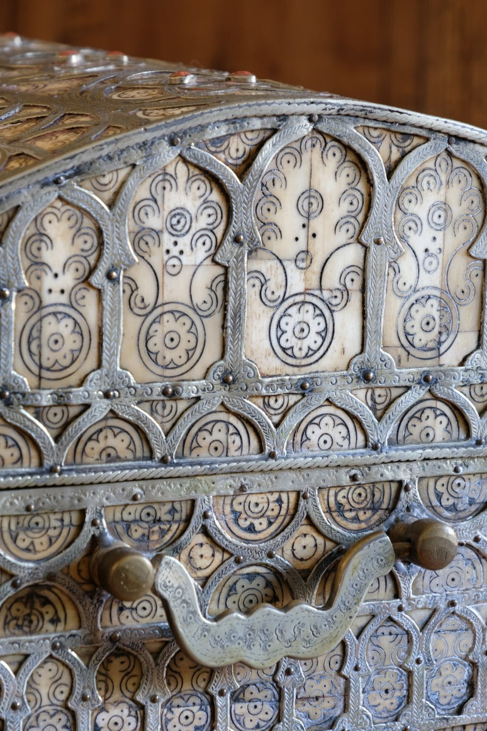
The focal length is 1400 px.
Not the length, the width: how wide is the bone inlay panel at <307, 259>? -> 4 cm
how long is the thing, the bone inlay panel at <307, 259> -> 8 cm
Guess the length of the brass carrying handle. -> 10 cm
